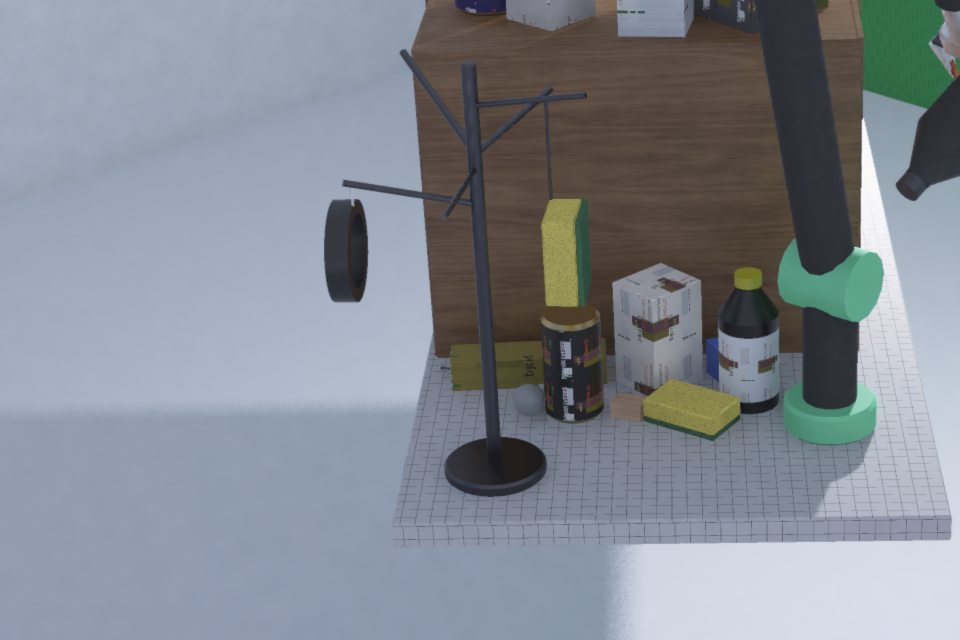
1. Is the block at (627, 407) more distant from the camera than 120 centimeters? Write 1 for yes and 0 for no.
1
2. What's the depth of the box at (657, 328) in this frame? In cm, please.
Approx. 246 centimeters.
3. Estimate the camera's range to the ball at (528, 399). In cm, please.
Approx. 246 centimeters.
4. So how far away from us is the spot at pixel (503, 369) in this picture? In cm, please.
Approx. 253 centimeters.
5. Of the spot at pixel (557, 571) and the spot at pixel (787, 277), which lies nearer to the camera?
The spot at pixel (787, 277).
